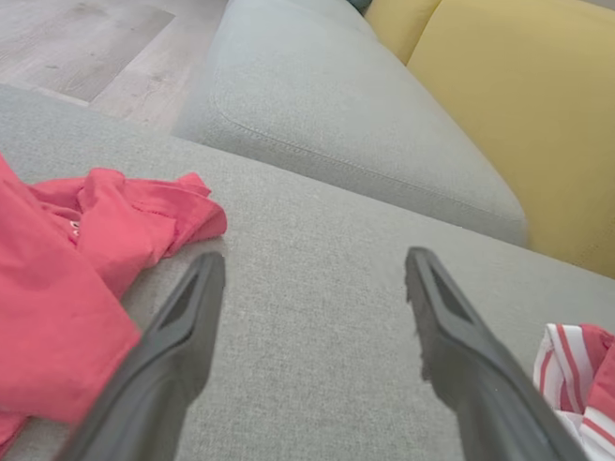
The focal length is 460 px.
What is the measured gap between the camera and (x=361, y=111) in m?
0.719

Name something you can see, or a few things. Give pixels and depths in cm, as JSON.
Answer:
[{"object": "grey seat", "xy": [322, 83], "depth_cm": 75.7}]

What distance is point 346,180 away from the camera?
0.622 metres

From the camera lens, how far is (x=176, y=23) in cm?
209.9

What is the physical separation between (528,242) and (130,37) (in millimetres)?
1578

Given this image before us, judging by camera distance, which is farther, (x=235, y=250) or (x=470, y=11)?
(x=470, y=11)

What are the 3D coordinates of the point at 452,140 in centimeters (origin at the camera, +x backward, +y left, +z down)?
(-82.3, -26.2, -16.4)

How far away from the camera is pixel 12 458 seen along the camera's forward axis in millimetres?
161

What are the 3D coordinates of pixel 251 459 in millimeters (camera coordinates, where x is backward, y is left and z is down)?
(-192, 23, 96)

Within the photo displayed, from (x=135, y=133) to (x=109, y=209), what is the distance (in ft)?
0.644

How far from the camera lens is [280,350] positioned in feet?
0.796

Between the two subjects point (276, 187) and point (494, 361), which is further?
point (276, 187)

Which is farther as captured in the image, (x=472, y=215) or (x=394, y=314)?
(x=472, y=215)

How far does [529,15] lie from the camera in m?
1.004

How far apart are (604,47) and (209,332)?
36.48 inches

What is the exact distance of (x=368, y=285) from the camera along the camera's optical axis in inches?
12.50

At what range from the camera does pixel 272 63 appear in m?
0.767

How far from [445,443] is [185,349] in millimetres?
200
